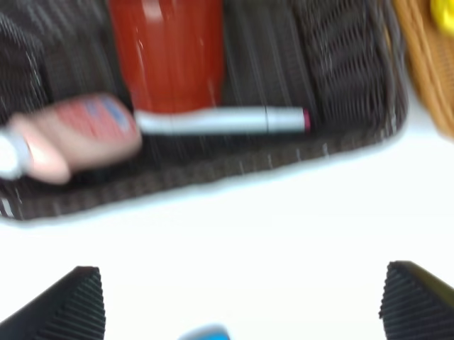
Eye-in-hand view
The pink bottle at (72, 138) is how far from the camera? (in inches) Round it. The range from the camera to the pink bottle at (72, 138) is 12 in.
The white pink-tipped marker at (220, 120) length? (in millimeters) Taking its longest dimension, the white pink-tipped marker at (220, 120) measures about 138 mm.
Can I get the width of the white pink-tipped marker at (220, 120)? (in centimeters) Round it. The real width of the white pink-tipped marker at (220, 120) is roughly 2 cm.
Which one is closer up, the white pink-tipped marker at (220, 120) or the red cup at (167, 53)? Looking at the white pink-tipped marker at (220, 120) and the red cup at (167, 53), the camera sits closer to the red cup.
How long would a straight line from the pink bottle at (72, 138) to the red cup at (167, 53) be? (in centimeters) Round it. The 3D distance between the pink bottle at (72, 138) and the red cup at (167, 53) comes to 9 cm.
